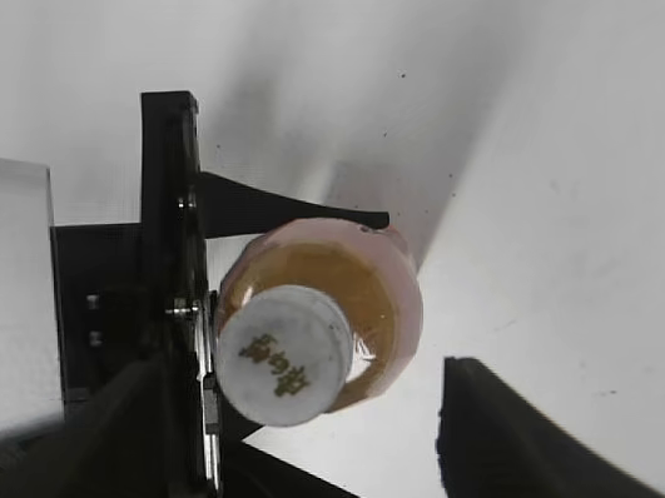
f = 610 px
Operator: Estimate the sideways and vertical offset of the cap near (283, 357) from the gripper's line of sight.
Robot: 0cm to the left and 1cm up
